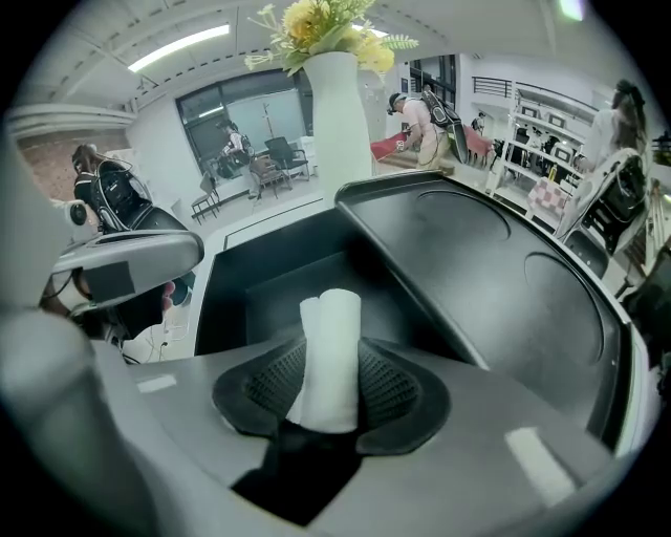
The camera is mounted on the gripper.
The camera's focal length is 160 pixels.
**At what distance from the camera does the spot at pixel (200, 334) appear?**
It's about 7.9 centimetres away.

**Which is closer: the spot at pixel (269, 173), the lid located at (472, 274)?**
The lid located at (472, 274) is closer to the camera.

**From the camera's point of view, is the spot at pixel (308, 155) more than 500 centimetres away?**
Nope

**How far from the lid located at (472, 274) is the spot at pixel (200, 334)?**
About 16.4 centimetres apart.

